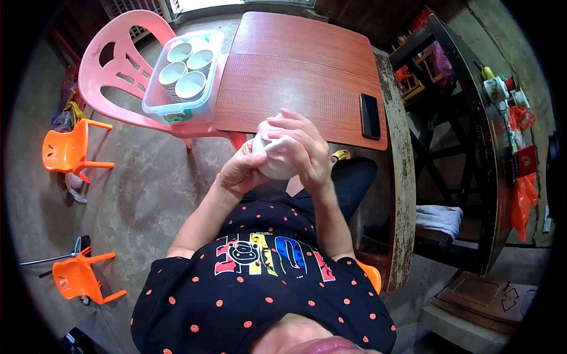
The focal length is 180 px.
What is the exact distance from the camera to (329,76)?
553 millimetres

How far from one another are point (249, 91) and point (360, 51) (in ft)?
1.733

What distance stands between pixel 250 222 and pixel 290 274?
17.8cm

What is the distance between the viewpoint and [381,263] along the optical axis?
630 millimetres

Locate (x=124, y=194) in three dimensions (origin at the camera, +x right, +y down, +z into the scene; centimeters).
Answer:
(-104.0, 12.0, 84.4)

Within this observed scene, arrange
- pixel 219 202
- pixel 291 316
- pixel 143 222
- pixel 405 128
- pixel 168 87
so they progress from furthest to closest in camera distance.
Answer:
pixel 143 222 > pixel 405 128 > pixel 168 87 > pixel 219 202 > pixel 291 316

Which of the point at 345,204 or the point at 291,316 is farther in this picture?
the point at 345,204

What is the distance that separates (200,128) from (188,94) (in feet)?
0.566

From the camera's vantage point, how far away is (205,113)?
52.5 cm

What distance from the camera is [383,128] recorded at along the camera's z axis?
571mm

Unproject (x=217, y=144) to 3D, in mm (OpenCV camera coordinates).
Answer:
(-397, -186, 1021)

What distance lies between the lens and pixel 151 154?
0.930 m

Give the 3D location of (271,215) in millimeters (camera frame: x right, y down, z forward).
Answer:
(-30, 94, 430)

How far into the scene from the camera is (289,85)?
0.526 meters

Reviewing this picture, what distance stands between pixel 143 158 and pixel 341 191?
1.153m

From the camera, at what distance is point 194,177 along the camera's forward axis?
3.188 ft

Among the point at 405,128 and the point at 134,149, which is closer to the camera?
the point at 405,128

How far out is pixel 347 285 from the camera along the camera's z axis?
24.3 centimetres

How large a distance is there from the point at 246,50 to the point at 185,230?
0.584 metres

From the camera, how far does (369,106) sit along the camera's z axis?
0.555m

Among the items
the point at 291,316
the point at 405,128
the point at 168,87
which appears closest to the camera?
the point at 291,316

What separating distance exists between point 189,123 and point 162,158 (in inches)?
22.38

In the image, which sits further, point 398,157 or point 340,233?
point 398,157
